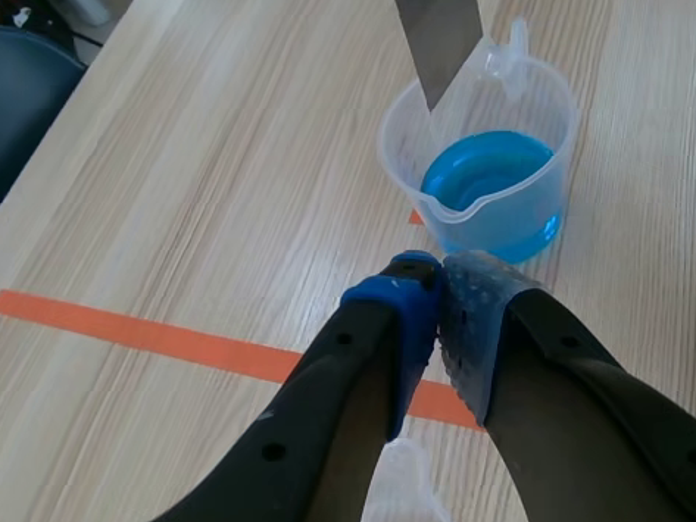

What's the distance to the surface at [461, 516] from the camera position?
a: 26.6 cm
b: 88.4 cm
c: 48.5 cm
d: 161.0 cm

a

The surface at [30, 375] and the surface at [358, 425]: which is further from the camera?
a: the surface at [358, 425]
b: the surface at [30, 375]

b

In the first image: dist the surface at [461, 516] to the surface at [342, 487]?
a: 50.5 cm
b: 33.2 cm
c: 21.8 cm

c

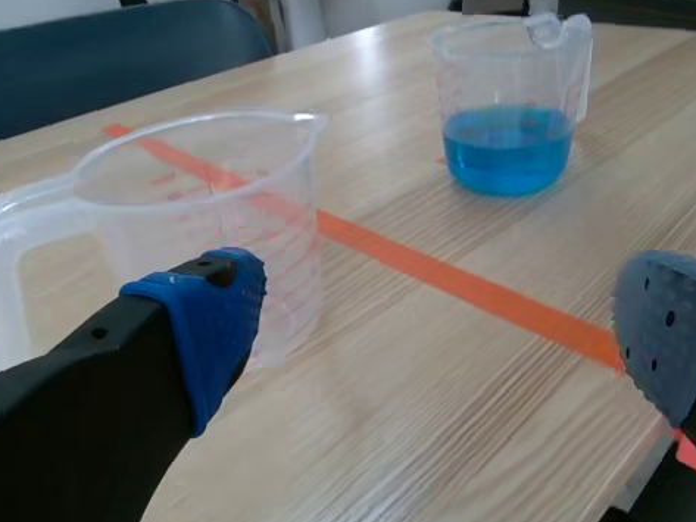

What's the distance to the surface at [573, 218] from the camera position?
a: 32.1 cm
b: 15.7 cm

a

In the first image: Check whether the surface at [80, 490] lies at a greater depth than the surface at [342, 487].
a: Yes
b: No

a

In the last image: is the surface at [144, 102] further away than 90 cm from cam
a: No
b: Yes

a

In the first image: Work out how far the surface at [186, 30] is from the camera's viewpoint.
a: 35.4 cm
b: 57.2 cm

b

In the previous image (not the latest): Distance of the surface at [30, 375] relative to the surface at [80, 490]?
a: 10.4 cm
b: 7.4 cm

a

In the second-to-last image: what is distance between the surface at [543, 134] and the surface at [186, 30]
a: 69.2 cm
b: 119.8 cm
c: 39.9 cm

c

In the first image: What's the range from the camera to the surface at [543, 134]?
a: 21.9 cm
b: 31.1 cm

b

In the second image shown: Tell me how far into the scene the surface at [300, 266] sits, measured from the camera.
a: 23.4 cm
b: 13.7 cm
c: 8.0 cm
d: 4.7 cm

a

